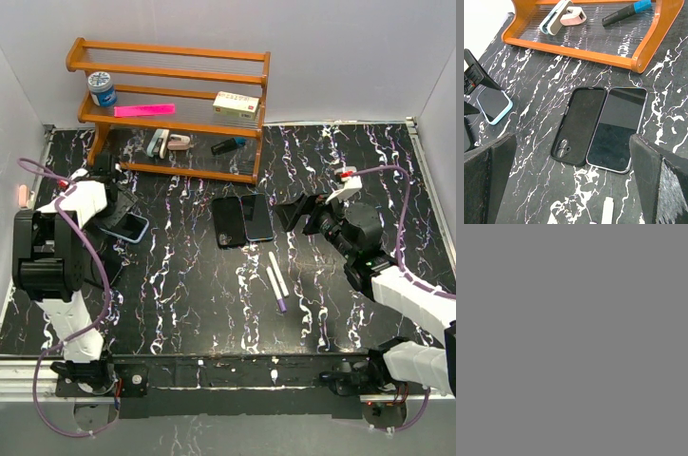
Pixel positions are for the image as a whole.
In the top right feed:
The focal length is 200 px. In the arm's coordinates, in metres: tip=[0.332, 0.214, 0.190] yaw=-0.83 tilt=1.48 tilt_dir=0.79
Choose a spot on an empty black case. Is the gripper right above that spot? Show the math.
Empty black case: pixel (578, 126)
Spot straight below the gripper: (636, 189)
Error right in the picture ≈ -0.086 m
Error up in the picture ≈ 0.119 m
Picture right, in the arm's axes = (cos(yaw), sin(yaw)) = (cos(-0.83), sin(-0.83)) = (0.675, -0.738)
Picture up, in the arm's axes = (-sin(yaw), cos(yaw)) = (0.738, 0.675)
Move = error right × picture right + error up × picture up = -0.086 × (0.675, -0.738) + 0.119 × (0.738, 0.675) = (0.030, 0.144) m
Target = tip + move = (0.332, 0.214) + (0.030, 0.144) = (0.362, 0.358) m
Distance to move = √(0.030² + 0.144²) = 0.147 m
Lined up (within 0.02 m)? 0.147 ≥ 0.02, so no
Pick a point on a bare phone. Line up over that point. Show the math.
Bare phone: pixel (618, 128)
Spot straight below the gripper: (636, 189)
Error right in the picture ≈ -0.012 m
Error up in the picture ≈ 0.095 m
Picture right, in the arm's axes = (cos(yaw), sin(yaw)) = (cos(-0.83), sin(-0.83)) = (0.675, -0.738)
Picture up, in the arm's axes = (-sin(yaw), cos(yaw)) = (0.738, 0.675)
Move = error right × picture right + error up × picture up = -0.012 × (0.675, -0.738) + 0.095 × (0.738, 0.675) = (0.062, 0.073) m
Target = tip + move = (0.332, 0.214) + (0.062, 0.073) = (0.394, 0.287) m
Distance to move = √(0.062² + 0.073²) = 0.096 m
Lined up already (within 0.02 m)? 0.096 ≥ 0.02, so no
